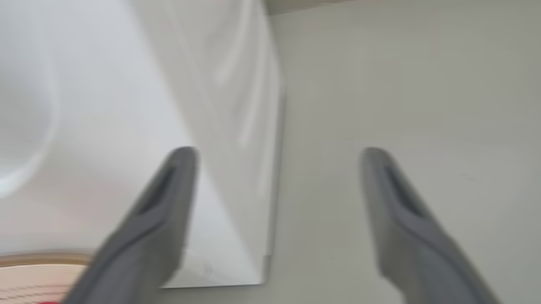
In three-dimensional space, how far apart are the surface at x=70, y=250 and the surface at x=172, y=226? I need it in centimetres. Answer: Around 47 cm
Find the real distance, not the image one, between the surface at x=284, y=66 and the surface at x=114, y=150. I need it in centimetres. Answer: Around 62 cm
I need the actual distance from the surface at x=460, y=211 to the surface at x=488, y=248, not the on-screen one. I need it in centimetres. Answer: Around 6 cm
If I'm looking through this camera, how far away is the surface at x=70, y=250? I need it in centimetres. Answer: Around 49 cm
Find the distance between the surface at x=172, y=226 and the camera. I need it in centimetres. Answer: Around 9 cm
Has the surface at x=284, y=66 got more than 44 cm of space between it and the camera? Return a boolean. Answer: True
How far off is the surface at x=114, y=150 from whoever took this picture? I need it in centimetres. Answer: Around 36 cm
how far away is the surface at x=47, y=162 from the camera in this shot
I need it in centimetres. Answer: Around 38 cm
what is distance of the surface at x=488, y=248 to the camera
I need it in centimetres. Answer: Around 52 cm
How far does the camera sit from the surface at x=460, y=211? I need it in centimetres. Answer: Around 57 cm
